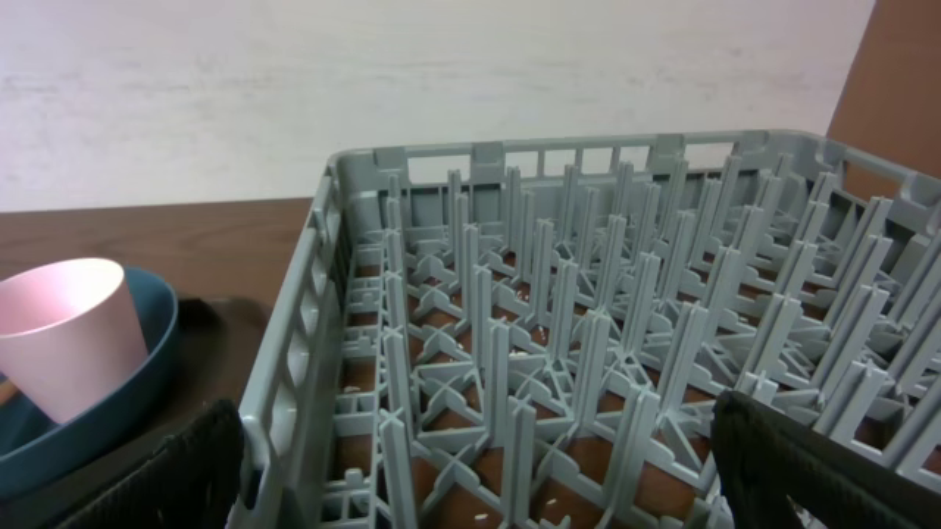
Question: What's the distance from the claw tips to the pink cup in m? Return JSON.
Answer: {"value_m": 0.263}

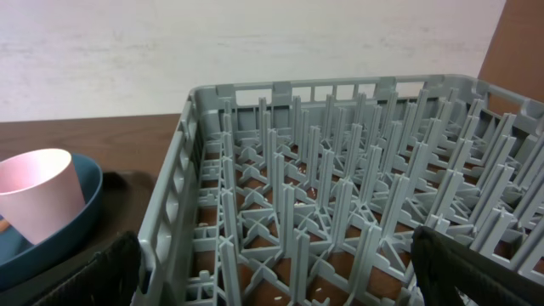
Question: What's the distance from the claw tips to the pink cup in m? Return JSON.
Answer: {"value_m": 0.264}

